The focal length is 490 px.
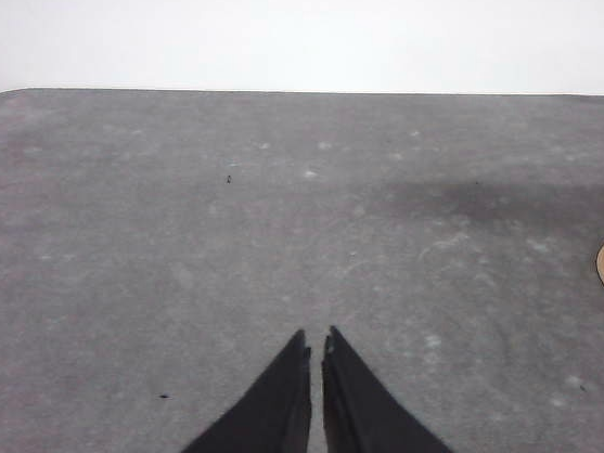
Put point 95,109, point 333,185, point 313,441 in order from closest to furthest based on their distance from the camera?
point 313,441
point 333,185
point 95,109

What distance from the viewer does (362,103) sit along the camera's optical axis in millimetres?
669

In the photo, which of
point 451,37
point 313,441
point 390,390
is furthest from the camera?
point 451,37

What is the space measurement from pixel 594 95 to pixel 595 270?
47.5 centimetres

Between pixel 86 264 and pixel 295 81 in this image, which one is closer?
pixel 86 264

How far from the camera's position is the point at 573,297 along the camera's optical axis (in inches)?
12.78

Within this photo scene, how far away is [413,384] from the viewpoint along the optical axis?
26.2cm

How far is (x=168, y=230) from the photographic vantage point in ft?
1.281

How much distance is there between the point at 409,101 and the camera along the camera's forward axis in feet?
2.221

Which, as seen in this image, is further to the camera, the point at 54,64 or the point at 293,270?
the point at 54,64

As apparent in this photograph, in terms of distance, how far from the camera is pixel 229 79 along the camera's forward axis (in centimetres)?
69.8

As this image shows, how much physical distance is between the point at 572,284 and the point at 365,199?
176mm

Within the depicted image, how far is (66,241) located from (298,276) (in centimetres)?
17.8

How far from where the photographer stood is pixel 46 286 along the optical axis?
0.330 metres

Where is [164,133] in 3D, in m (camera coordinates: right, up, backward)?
(-0.155, 0.105, -0.563)

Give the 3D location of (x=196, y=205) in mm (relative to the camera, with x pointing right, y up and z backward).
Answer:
(-90, 18, -424)

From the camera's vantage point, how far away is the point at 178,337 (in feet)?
0.953

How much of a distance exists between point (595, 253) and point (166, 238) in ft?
1.069

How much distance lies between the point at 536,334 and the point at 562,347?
0.050ft

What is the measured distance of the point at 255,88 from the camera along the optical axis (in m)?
0.705

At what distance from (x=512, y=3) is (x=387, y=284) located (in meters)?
0.509

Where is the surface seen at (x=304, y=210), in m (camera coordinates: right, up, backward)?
(0.002, 0.013, -0.419)

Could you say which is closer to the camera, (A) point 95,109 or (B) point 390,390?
(B) point 390,390
